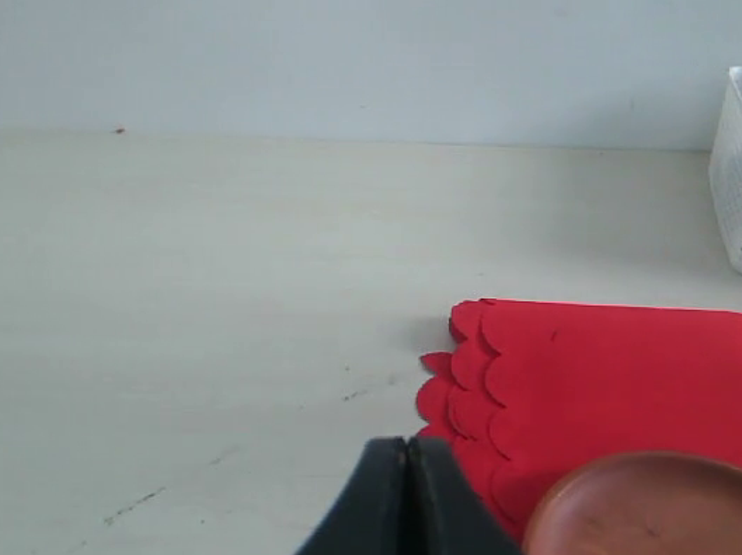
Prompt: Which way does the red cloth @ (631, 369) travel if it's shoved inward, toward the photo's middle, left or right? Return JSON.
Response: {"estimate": "left"}

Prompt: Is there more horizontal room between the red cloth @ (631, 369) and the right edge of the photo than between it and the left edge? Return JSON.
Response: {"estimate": "no"}

